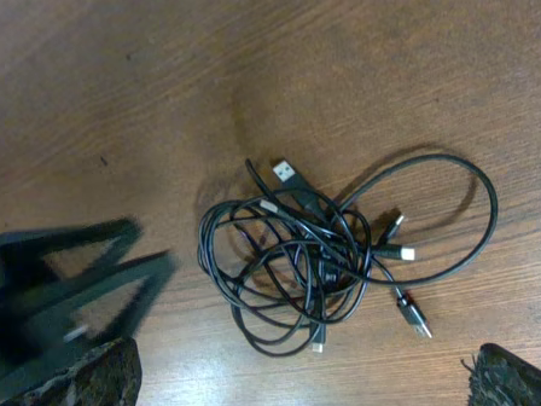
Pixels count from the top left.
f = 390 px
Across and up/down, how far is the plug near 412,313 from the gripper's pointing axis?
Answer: Right 7.1 centimetres / down 10.5 centimetres.
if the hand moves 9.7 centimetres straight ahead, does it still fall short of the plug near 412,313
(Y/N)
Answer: Y.
